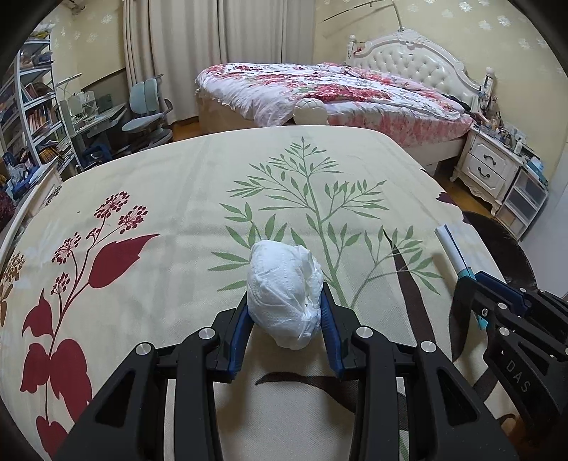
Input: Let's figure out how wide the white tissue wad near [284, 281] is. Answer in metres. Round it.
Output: 0.03
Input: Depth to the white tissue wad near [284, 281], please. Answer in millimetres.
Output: 93
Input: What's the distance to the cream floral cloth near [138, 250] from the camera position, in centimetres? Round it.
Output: 16
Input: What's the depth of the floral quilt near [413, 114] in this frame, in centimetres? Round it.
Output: 75
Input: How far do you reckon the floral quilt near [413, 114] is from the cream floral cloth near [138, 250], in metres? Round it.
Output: 1.08
